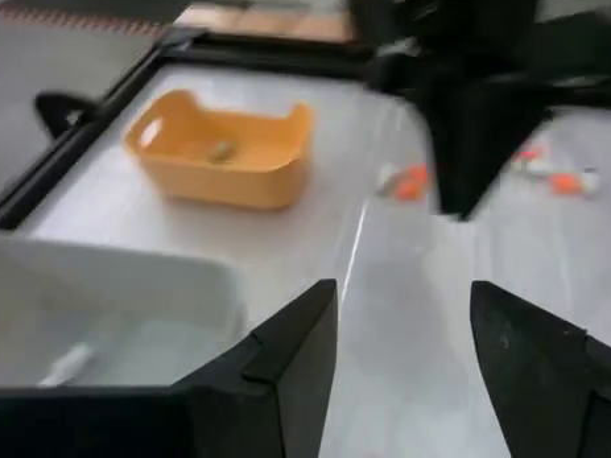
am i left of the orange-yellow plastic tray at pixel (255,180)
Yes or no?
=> no
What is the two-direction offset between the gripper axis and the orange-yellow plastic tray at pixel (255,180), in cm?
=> left by 10.2 centimetres, then down by 3.0 centimetres
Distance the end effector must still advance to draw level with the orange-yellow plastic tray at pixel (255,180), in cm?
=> 24.3 centimetres
